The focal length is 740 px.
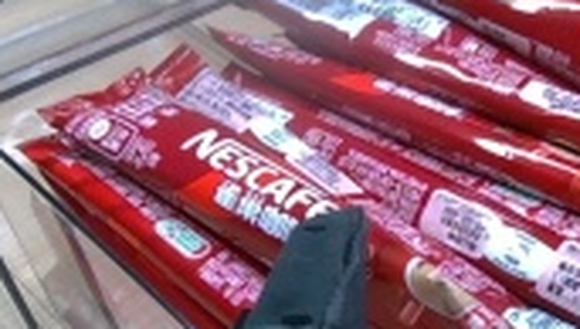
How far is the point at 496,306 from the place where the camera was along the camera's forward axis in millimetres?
130

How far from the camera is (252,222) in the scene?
0.14 m

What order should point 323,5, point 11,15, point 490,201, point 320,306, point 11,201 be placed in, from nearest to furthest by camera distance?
point 320,306 < point 490,201 < point 11,201 < point 323,5 < point 11,15

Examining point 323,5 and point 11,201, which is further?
point 323,5

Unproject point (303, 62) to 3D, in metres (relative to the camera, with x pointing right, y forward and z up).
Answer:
(0.004, 0.189, 0.025)

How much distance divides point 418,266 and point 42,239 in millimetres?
101

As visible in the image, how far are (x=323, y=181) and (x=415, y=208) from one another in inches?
0.81

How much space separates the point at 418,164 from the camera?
16.3cm

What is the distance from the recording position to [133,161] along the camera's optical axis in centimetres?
15.7

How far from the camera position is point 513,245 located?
0.14 m

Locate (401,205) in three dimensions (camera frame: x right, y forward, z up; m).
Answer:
(0.025, 0.159, -0.009)

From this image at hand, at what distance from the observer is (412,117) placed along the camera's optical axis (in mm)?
169

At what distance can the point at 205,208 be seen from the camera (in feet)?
0.48

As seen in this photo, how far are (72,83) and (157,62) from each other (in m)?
0.02

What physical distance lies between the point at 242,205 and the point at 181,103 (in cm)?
4.0

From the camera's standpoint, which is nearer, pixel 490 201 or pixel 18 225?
pixel 490 201

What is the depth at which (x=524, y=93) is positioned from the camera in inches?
6.43

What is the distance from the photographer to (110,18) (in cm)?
38.6

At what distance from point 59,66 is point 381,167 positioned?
72mm

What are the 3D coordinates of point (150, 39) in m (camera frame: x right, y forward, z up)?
(-0.032, 0.184, 0.029)

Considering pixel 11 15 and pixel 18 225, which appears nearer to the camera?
pixel 18 225

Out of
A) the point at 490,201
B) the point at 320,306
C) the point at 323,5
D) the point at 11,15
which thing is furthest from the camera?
the point at 11,15

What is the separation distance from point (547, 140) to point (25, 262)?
12.5 centimetres
